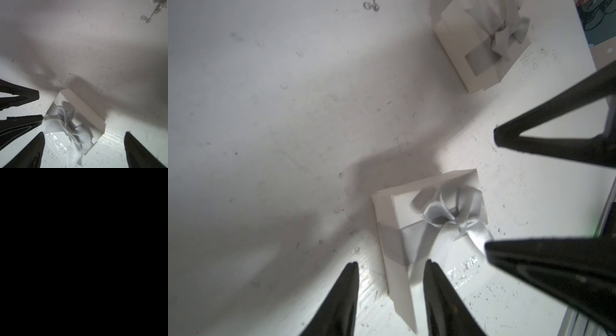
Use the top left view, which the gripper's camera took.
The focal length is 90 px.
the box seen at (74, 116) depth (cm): 12
